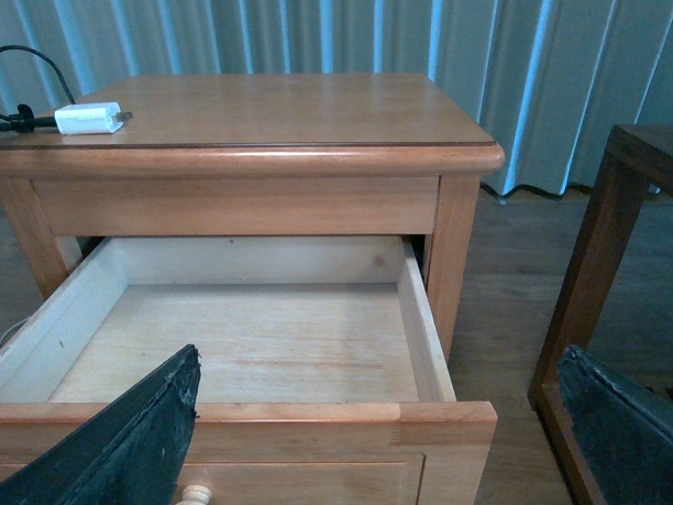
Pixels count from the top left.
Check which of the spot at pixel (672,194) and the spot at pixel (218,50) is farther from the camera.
I think the spot at pixel (218,50).
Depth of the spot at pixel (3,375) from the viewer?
33.4 cm.
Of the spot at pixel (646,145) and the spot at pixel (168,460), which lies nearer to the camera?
The spot at pixel (168,460) sits closer.
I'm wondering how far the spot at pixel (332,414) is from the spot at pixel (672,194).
approx 42.1 cm
